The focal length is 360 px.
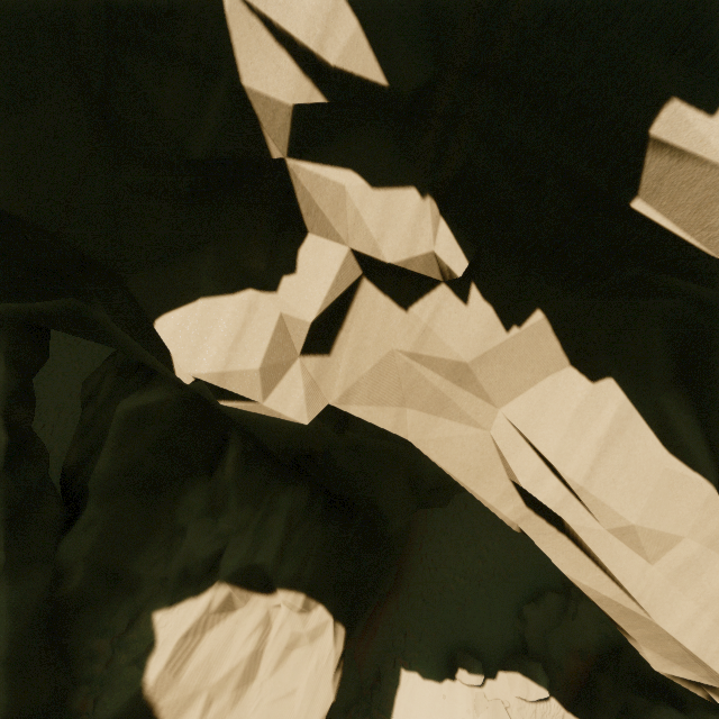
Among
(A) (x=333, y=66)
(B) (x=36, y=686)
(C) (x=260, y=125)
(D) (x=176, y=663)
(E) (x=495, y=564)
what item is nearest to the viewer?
(A) (x=333, y=66)

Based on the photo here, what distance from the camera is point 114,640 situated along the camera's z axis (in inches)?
341

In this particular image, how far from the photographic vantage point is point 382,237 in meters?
3.81

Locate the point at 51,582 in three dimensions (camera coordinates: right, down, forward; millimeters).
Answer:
(-7057, 5103, 8227)

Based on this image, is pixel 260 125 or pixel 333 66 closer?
pixel 333 66

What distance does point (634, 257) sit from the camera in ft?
11.4

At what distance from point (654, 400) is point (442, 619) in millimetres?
17155

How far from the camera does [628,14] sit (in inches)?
102

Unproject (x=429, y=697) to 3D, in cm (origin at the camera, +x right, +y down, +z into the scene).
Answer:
(296, 1422, 1514)

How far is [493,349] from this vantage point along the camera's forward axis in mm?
4312

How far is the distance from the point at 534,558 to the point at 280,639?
15112mm

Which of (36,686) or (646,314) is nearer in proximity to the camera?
(646,314)

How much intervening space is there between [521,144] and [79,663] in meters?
13.1

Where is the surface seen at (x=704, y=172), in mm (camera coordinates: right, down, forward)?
(2543, -1377, 2646)

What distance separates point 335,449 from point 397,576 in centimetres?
1097

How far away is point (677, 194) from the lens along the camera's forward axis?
9.30ft

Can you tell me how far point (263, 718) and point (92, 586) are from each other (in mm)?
6052

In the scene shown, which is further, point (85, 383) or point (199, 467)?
point (85, 383)

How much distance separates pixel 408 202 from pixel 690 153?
7.32 feet

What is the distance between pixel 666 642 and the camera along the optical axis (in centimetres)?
512

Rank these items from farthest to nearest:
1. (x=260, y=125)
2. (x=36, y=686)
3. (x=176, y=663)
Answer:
(x=176, y=663) > (x=36, y=686) > (x=260, y=125)

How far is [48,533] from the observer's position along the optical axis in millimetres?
8461

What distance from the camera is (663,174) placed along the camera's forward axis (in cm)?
283
